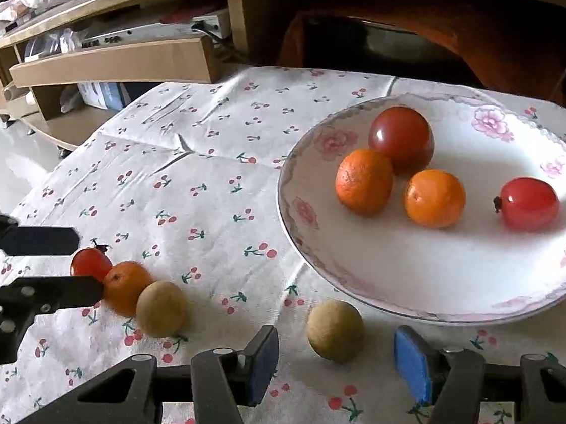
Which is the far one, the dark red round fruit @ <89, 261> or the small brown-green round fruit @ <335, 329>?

The dark red round fruit

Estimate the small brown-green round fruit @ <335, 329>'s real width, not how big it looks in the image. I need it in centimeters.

About 2.5 centimeters

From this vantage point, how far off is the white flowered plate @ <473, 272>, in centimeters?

About 18.3 centimeters

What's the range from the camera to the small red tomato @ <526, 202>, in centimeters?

About 18.1 centimeters

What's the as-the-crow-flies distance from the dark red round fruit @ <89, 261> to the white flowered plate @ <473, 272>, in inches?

About 8.4 inches

